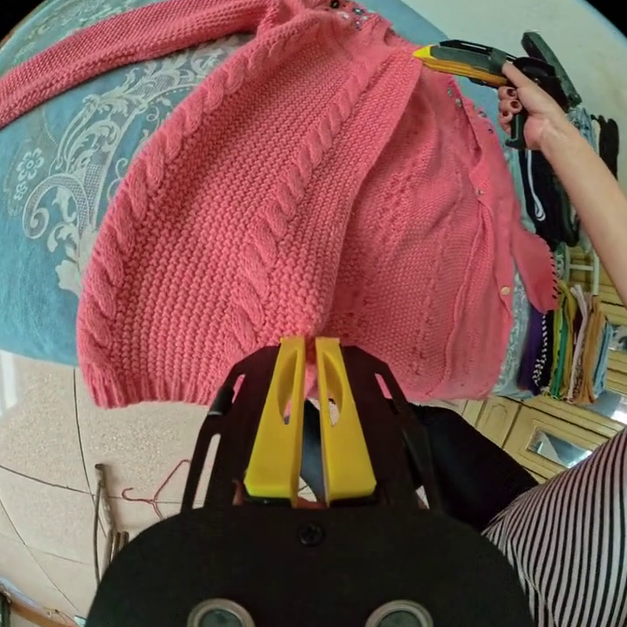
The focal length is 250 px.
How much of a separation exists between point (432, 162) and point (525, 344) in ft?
2.121

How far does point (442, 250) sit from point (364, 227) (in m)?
0.139

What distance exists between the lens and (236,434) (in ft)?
0.231

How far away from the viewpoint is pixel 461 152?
0.308 metres

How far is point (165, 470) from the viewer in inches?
24.38

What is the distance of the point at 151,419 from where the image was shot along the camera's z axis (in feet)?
1.931

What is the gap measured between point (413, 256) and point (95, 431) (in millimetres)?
899

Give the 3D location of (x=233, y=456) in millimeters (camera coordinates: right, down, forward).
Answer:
(-24, 42, 63)

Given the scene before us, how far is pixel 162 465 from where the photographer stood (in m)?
0.612

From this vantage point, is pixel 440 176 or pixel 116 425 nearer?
pixel 440 176

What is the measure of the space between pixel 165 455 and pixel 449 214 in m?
0.940

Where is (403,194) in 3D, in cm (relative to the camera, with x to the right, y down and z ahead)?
(10.2, -13.8, 25.9)

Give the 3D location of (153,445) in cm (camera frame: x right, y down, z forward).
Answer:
(-50.1, 39.2, 59.6)

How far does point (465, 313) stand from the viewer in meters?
0.356

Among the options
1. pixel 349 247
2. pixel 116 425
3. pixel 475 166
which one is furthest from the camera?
pixel 116 425

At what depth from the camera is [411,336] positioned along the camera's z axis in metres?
0.292

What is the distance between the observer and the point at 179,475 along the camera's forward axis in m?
0.642

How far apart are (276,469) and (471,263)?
415mm

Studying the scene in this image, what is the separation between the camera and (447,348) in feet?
1.106

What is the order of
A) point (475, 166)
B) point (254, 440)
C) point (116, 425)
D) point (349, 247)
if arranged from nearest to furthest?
point (254, 440), point (349, 247), point (475, 166), point (116, 425)

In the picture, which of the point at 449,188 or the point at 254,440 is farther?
the point at 449,188

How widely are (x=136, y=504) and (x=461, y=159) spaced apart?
1.299 m

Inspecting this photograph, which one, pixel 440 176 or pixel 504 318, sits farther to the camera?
pixel 504 318
